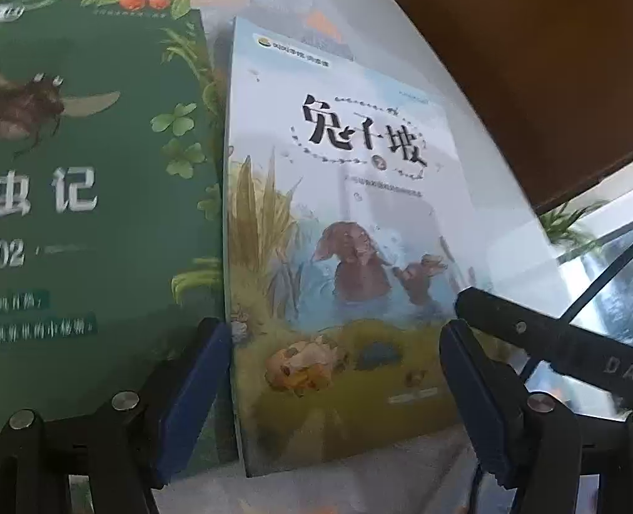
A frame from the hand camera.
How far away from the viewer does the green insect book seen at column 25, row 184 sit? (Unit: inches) 4.1 inches
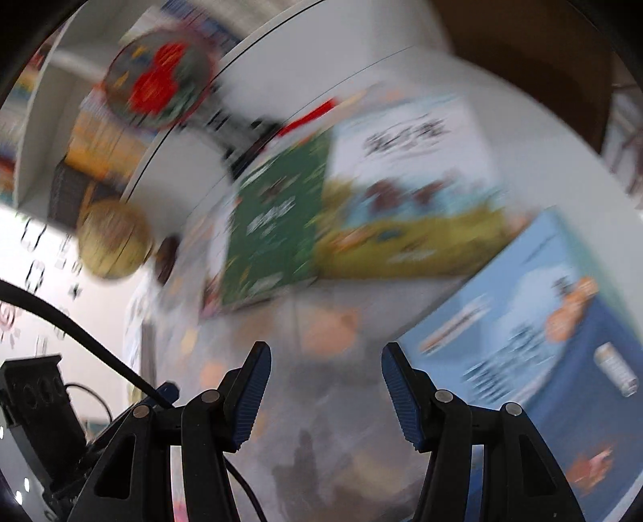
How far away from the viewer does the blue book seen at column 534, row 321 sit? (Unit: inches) 4.5 inches
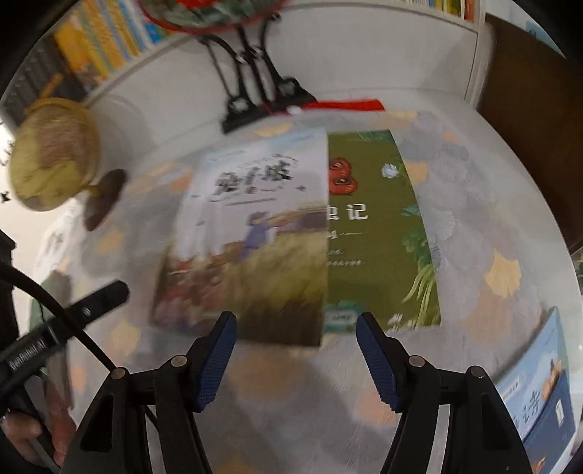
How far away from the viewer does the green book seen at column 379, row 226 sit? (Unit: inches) 7.1 inches
